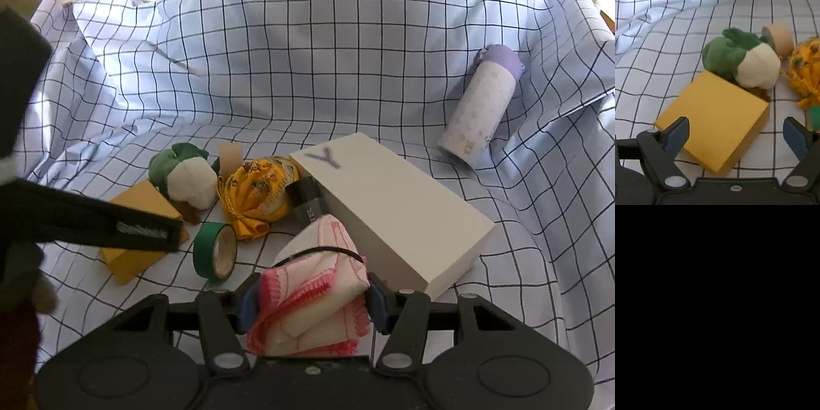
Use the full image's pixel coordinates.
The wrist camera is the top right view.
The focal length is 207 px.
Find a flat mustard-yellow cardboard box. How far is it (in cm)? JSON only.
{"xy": [716, 111], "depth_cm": 19.2}
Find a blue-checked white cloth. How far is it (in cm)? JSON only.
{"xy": [630, 9], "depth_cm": 35.3}
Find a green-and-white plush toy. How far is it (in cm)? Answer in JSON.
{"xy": [743, 61], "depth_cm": 20.7}
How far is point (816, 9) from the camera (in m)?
0.329
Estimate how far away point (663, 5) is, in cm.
36.8
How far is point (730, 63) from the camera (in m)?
0.211
